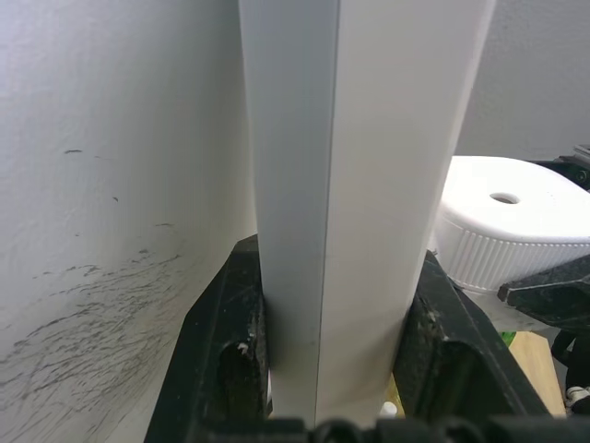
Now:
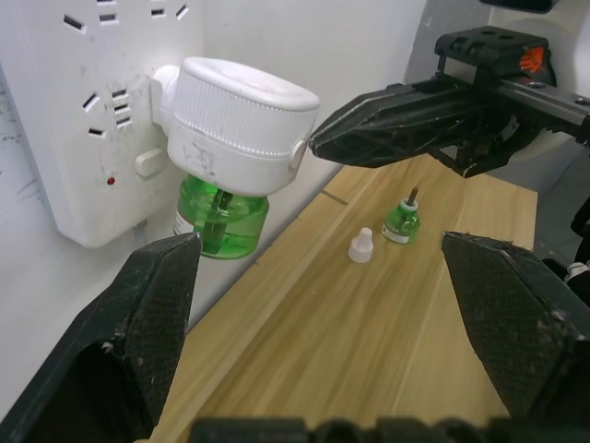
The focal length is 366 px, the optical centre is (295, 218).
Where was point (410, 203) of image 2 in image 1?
hidden
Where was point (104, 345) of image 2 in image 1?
on the gripper
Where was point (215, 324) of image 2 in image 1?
out of view
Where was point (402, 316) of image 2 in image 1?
out of view
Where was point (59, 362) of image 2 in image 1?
on the gripper
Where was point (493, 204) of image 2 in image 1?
hidden
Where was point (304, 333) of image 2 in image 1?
out of view
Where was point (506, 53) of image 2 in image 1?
out of view
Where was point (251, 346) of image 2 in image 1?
out of view
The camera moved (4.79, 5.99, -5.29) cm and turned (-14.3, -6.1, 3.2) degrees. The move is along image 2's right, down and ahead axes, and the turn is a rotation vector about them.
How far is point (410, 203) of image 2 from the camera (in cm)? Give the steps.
Match in image 1: hidden, so can't triangulate
Estimated depth ≈ 43.9 cm
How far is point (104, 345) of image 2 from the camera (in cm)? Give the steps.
Match in image 1: it moves with the camera, so can't triangulate
Estimated depth ≈ 5.8 cm
